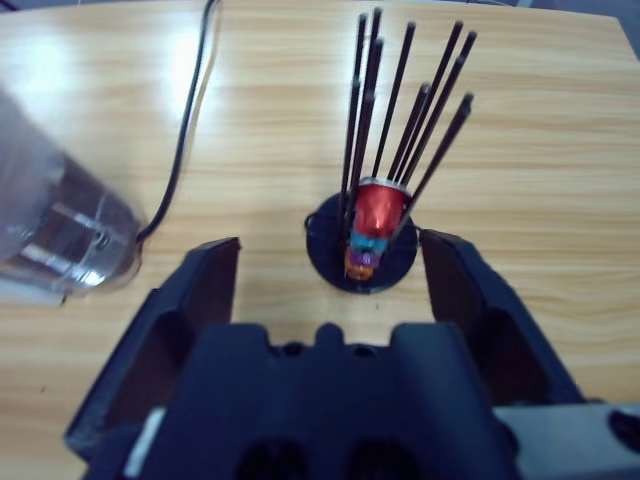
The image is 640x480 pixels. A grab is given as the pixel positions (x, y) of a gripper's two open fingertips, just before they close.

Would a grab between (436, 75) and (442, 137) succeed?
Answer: No

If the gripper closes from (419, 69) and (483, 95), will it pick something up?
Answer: Yes

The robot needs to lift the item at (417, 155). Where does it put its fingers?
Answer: [[402, 108], [476, 106]]

